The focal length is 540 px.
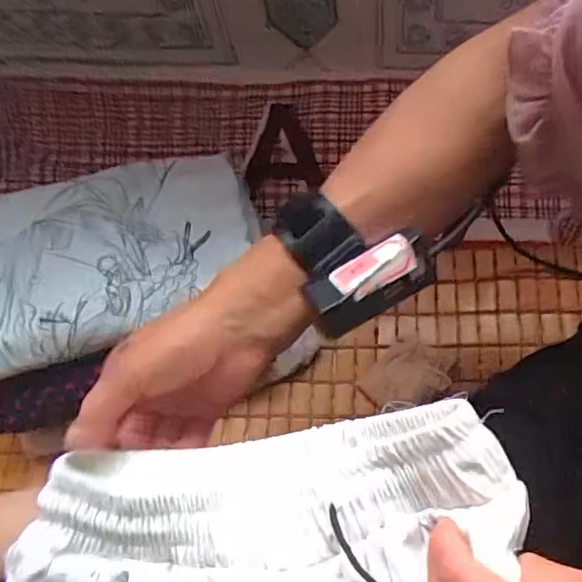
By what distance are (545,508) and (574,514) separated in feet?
0.066

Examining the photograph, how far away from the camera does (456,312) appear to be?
1.705ft

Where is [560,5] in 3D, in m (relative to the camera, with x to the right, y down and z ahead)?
(0.123, -0.129, 0.247)

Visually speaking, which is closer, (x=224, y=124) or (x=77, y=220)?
(x=77, y=220)

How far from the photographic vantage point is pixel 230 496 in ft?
0.930

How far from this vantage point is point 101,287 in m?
0.459

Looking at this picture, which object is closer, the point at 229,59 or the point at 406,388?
the point at 406,388

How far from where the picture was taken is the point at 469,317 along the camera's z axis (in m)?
0.518

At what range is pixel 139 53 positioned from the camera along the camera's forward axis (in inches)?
24.92

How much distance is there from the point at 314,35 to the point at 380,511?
48.7 cm

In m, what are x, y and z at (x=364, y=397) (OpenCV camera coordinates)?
(0.071, 0.103, 0.503)

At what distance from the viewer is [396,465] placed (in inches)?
10.40

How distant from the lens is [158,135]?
2.120 ft

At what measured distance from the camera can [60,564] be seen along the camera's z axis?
294mm

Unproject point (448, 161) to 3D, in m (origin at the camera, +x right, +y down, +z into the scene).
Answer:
(0.087, -0.070, 0.295)

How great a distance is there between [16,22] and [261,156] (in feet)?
0.904

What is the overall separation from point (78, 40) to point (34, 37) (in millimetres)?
45

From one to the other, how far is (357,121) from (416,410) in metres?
0.405

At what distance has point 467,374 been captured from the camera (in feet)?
1.608

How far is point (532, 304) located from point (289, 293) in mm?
323

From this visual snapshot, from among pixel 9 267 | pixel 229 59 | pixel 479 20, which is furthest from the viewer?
pixel 229 59

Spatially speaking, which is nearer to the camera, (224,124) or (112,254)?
(112,254)

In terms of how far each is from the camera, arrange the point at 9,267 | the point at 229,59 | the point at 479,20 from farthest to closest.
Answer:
the point at 229,59 → the point at 479,20 → the point at 9,267
